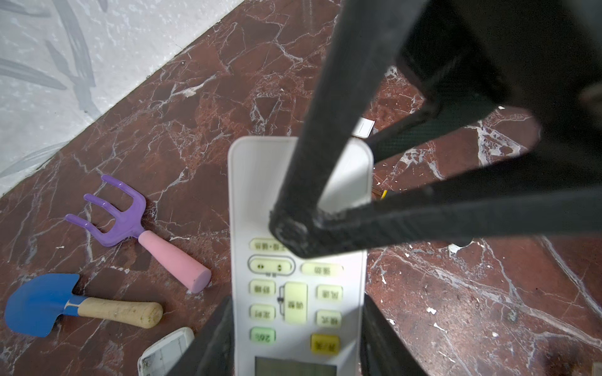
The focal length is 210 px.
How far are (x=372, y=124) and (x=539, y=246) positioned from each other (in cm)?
22.1

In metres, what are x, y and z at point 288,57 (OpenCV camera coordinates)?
(-0.020, -0.219, 0.380)

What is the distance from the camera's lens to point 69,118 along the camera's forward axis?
372 millimetres

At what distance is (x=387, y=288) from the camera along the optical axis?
22.3 cm

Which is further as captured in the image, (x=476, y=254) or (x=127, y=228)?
(x=127, y=228)

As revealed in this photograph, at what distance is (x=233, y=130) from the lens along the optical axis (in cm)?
32.9

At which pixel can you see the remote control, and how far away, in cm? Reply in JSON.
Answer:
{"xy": [260, 182], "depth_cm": 7.9}

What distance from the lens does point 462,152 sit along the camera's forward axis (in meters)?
0.273

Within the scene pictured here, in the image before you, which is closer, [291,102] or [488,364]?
[488,364]

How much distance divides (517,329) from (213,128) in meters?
0.425

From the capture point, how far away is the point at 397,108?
1.020 ft

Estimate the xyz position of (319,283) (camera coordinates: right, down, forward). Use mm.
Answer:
(8, 35, 82)

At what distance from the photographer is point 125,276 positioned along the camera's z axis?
25.8cm

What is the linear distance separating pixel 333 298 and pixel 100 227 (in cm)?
35.1

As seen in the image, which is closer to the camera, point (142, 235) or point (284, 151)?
point (284, 151)

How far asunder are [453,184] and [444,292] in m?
0.228

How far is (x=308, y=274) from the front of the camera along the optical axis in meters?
0.082

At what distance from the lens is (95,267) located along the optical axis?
266 mm
